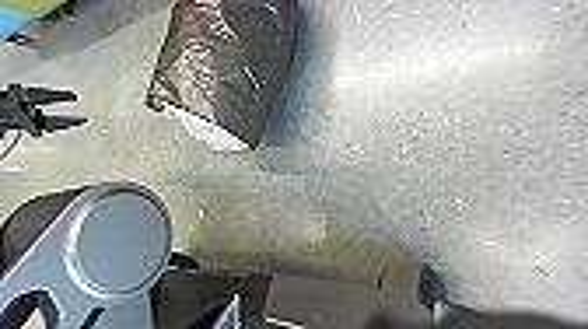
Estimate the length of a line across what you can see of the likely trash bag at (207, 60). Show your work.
Physical size ≈ 21.7 cm
Edges: (162, 46), (282, 84)
Apparent size = sqrt((282 - 162)^2 + (84 - 46)^2) = 126 px
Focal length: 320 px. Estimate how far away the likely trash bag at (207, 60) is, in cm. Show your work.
Distance from the camera = focal length * physical size / apparent size = 320 * 21.7 / 126 = 55.1 cm
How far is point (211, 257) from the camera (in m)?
0.782
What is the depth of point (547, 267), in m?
0.429
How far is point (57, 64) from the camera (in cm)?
135.5
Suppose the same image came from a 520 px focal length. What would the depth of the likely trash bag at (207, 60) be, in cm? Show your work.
Distance from the camera = focal length * physical size / apparent size = 520 * 21.7 / 126 = 89.6 cm
